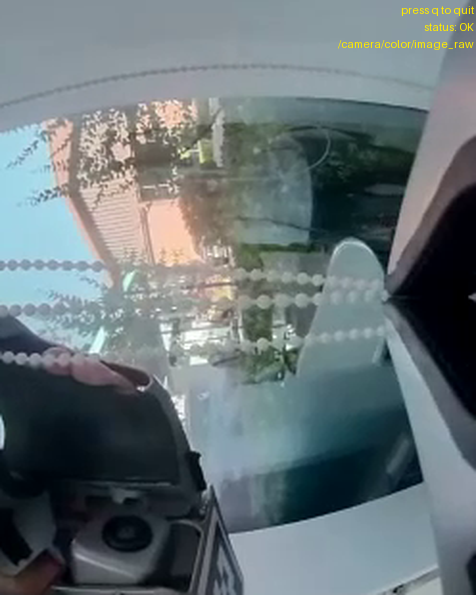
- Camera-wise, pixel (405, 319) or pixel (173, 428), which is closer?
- pixel (405, 319)
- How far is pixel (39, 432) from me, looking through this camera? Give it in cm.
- 10.0cm
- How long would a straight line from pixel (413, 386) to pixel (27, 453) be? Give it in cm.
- 14.9cm
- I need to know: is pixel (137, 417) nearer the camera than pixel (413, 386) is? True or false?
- false
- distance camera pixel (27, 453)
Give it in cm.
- 9.8cm
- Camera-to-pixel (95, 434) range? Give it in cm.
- 10.7cm
